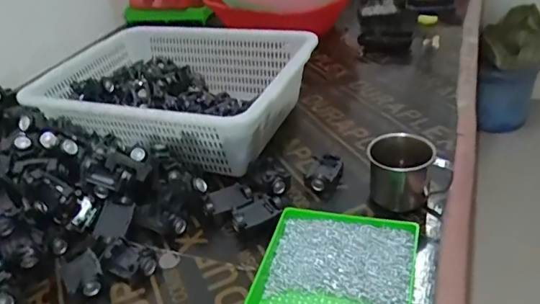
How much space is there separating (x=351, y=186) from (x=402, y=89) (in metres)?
0.344

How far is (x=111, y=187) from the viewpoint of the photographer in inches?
22.97

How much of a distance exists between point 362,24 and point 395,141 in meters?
0.649

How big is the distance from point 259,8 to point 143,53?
33.4 centimetres

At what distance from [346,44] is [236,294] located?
2.299ft

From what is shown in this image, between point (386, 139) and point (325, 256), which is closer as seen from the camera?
point (325, 256)

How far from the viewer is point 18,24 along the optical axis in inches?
79.56

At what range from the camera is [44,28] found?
2.028m

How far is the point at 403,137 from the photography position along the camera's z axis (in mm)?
580

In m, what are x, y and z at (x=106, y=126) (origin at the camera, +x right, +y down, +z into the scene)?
(-0.237, -0.037, 0.685)

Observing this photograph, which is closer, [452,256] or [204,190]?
[452,256]

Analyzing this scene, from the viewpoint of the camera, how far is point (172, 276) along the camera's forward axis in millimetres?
531

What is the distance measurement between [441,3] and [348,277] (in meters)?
1.021

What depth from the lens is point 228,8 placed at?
112.1 cm

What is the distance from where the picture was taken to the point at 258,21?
1109mm

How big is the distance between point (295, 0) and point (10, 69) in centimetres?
152.5

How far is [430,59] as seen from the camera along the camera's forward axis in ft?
3.187

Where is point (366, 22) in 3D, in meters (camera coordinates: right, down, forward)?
(0.234, -0.313, 1.146)

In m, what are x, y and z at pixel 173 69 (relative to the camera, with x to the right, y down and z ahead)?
(-0.176, -0.150, 0.860)

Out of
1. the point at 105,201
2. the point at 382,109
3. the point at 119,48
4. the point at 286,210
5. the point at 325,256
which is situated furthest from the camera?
the point at 119,48

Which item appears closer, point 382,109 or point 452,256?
point 452,256

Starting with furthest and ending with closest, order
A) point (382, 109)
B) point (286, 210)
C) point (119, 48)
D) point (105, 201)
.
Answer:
1. point (119, 48)
2. point (382, 109)
3. point (105, 201)
4. point (286, 210)

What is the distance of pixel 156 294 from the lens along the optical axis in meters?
0.512
